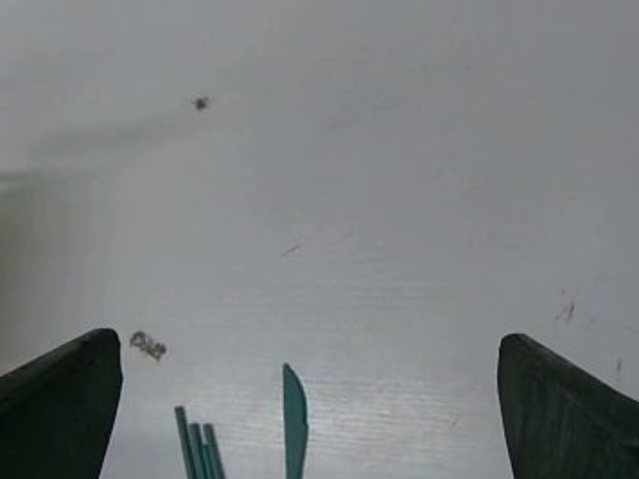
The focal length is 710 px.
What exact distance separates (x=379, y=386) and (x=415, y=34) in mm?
216

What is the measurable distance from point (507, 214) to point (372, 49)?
0.140m

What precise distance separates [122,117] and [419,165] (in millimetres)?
226

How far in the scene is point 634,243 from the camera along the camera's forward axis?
36.1 centimetres

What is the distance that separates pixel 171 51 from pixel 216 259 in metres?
0.163

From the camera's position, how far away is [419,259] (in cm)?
40.3

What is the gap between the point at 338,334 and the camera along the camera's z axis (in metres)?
0.410

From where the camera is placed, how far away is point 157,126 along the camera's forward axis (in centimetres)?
49.8

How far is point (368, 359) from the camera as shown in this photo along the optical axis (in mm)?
399

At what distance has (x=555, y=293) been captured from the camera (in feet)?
1.212

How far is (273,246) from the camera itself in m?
0.440

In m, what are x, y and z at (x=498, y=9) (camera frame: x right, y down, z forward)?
(0.107, -0.137, 0.422)

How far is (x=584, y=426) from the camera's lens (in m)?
0.096

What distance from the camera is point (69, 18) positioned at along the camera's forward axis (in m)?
0.558

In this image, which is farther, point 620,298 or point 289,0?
point 289,0

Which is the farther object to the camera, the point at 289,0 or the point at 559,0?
the point at 289,0

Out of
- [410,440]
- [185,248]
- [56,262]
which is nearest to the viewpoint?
[410,440]

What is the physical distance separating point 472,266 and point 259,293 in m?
0.132

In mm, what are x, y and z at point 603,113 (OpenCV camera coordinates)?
(156, -69, 383)

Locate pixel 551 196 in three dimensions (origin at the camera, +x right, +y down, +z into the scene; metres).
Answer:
(0.127, -0.023, 0.383)

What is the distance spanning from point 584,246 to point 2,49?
18.74 inches

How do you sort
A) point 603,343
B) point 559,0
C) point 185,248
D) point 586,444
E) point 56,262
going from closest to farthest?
point 586,444 < point 603,343 < point 559,0 < point 185,248 < point 56,262

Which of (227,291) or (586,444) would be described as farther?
(227,291)
